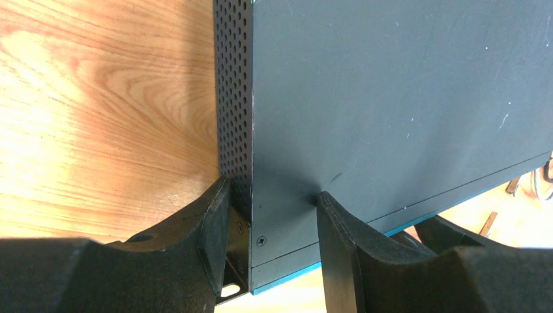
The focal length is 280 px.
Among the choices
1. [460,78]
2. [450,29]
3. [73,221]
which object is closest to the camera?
[73,221]

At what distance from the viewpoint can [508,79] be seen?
228 mm

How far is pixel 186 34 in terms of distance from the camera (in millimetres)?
131

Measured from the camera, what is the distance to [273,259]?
0.475ft

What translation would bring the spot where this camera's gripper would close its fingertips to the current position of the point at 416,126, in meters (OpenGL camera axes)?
(0.086, 0.040, -0.028)

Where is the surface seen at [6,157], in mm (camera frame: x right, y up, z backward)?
(-109, 1, -110)

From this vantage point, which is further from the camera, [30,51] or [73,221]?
[73,221]

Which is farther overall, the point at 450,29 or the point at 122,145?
the point at 450,29

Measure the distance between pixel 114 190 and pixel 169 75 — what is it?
0.061m

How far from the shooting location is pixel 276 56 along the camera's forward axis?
0.367 ft

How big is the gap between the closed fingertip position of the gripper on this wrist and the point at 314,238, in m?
0.033

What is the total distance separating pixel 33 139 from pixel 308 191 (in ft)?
0.396

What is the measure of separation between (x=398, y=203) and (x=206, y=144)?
13.4cm

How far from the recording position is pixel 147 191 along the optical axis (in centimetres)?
14.3

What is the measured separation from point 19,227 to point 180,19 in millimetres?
114

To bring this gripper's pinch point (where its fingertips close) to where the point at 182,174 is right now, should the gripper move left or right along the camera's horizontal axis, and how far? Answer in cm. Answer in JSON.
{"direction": "left", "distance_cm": 5.2}

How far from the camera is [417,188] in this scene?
20.2cm

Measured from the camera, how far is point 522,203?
51.5cm

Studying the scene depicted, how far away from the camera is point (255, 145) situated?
0.391 ft

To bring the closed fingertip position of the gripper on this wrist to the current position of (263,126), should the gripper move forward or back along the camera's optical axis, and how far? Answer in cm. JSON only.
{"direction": "back", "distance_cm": 3.1}

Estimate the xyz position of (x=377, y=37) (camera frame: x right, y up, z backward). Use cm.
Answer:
(4.7, 6.0, -13.7)

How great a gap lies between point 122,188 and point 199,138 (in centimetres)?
4.5

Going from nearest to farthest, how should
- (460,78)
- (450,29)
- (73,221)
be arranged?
(73,221), (450,29), (460,78)

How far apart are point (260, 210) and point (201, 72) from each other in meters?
0.074

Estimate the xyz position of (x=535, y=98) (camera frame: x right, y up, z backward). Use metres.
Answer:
(0.245, 0.059, -0.269)

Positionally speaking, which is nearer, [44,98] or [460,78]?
[44,98]

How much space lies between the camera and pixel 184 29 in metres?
0.129
